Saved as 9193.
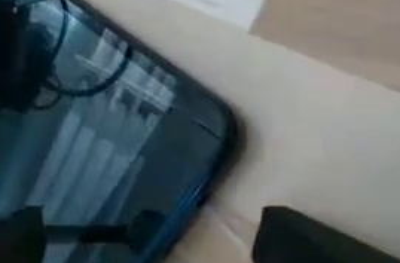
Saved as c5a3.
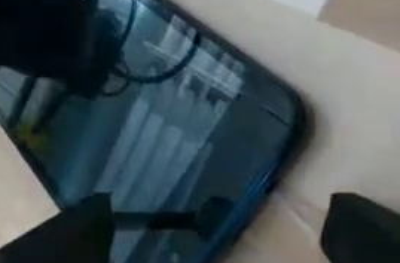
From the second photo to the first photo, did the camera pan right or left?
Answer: right
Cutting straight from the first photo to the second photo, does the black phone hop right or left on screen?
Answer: right
